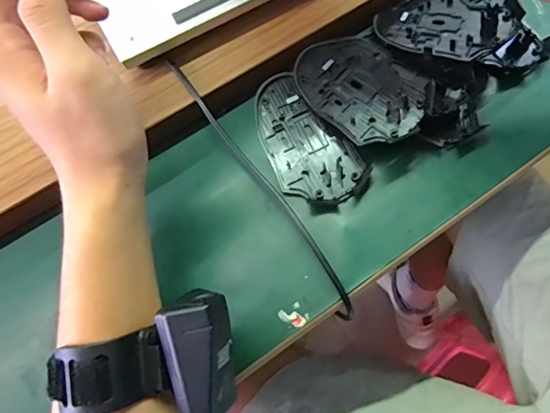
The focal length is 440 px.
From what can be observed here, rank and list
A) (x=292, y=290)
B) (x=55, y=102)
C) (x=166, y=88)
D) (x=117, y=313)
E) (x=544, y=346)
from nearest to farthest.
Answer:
(x=55, y=102) < (x=117, y=313) < (x=292, y=290) < (x=166, y=88) < (x=544, y=346)

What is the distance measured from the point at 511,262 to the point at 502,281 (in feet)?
0.083

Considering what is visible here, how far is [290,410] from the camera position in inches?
17.13

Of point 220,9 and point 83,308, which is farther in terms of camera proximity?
point 220,9

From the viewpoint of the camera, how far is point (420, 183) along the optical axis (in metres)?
0.320

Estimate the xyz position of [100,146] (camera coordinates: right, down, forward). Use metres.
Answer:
(-0.088, -0.032, 0.240)

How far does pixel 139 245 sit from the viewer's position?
26.4 centimetres

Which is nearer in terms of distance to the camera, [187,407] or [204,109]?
[187,407]

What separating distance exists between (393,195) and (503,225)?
0.604 feet

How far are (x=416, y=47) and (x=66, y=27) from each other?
0.799 ft

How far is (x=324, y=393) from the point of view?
44.2 cm

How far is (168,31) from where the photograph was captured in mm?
338

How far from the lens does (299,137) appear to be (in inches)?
13.61

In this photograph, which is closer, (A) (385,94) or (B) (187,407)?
(B) (187,407)

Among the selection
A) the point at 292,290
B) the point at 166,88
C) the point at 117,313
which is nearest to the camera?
the point at 117,313

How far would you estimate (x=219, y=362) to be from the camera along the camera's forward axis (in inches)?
9.87

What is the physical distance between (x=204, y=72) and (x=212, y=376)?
22.0 cm

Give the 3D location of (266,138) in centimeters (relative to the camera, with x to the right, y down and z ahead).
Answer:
(-0.5, -5.4, 34.8)

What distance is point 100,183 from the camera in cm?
24.6

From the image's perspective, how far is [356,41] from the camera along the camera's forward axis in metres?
0.346

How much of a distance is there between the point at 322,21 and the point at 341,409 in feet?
1.176

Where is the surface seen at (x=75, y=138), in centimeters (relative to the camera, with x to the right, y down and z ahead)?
(-9.9, -3.6, 23.8)

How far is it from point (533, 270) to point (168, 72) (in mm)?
391
